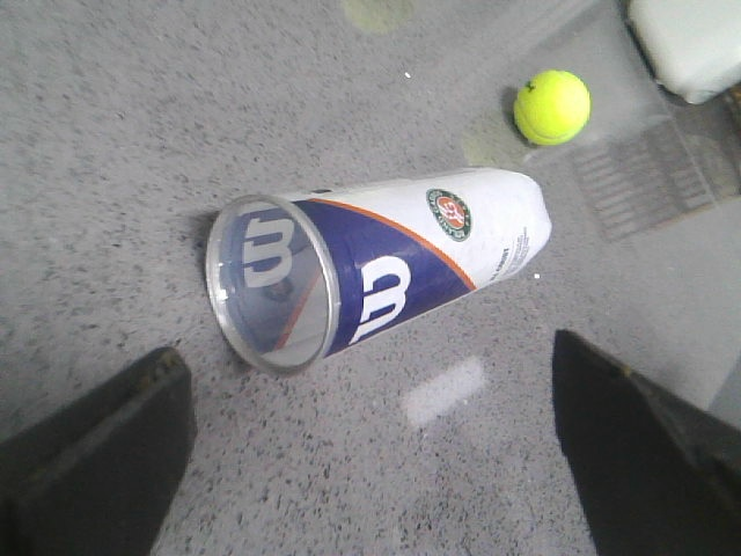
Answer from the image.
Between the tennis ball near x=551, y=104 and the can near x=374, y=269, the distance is 34.0 cm.
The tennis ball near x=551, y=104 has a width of 6.4 cm.
